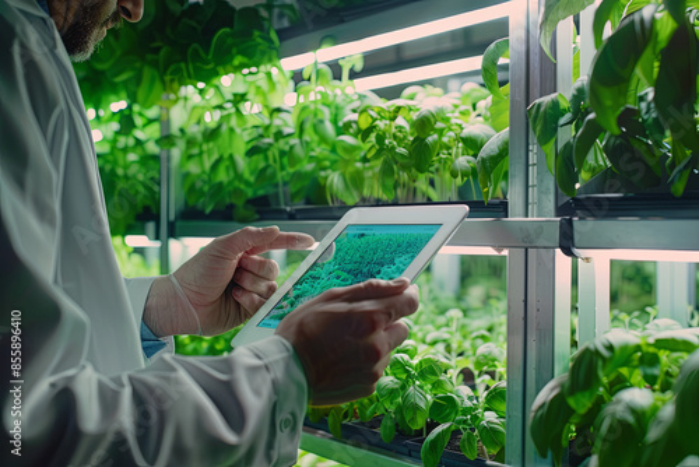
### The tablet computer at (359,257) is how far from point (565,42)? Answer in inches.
10.9 inches

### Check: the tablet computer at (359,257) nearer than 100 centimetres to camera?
yes

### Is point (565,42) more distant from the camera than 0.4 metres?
yes

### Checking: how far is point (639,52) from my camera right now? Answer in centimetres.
70.1 centimetres

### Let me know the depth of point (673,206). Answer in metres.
0.759 metres

